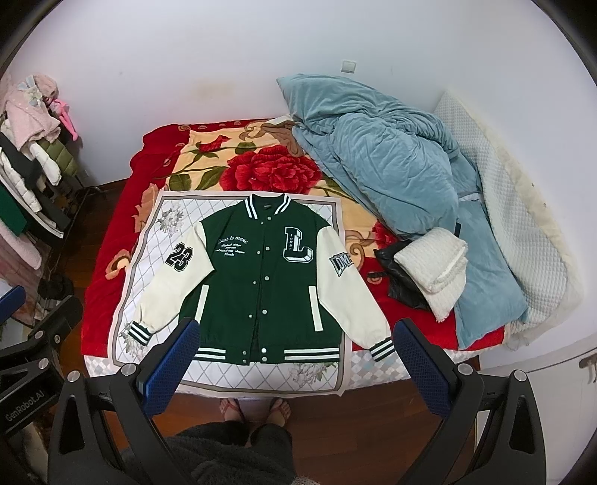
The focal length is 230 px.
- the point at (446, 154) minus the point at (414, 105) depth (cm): -29.9
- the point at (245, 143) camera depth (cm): 117.6
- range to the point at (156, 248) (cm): 80.4
